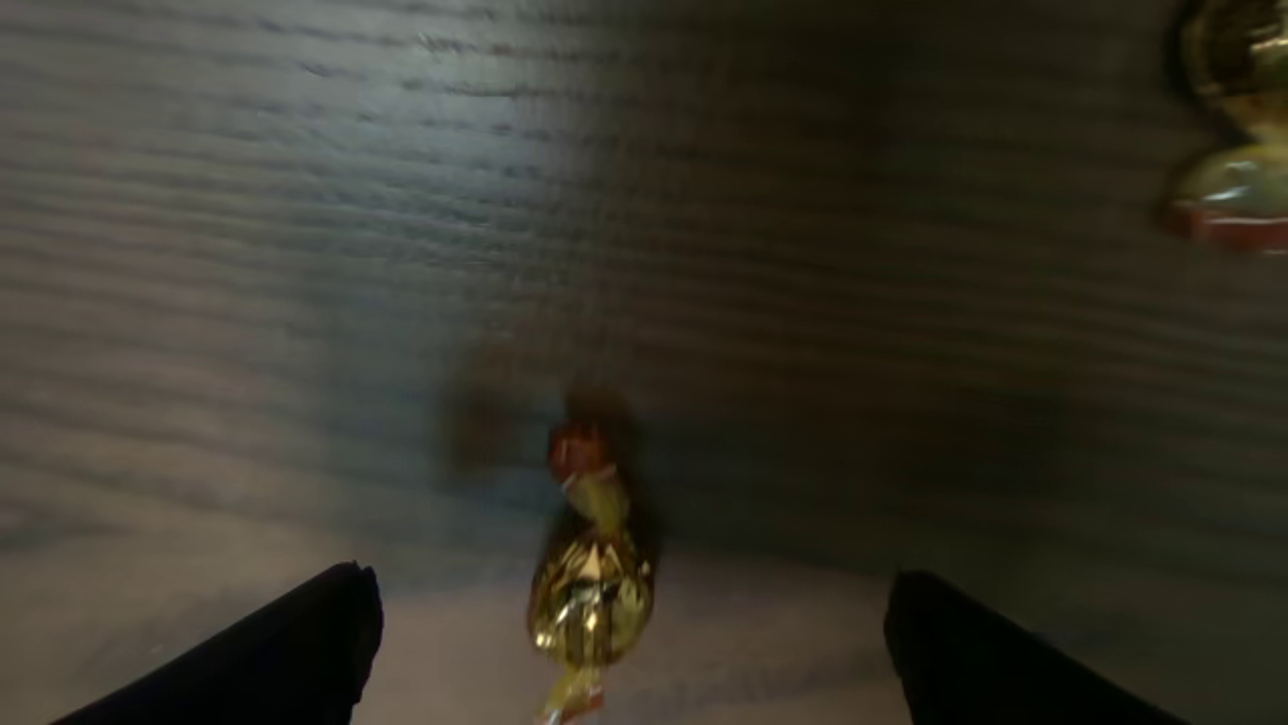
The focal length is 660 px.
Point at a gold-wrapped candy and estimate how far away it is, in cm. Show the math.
Location: (592, 585)
Opposite edges: (537, 571), (651, 586)
Size in pixels = √((651 - 537)² + (586 - 571)²) = 115 px
True size ≈ 1.9 cm
Distance from the camera = focal length · true size / size in pixels = 660 · 1.9 / 115 = 10.9 cm
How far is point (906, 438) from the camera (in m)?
0.109
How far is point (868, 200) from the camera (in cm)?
9.5
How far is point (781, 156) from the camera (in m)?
0.093
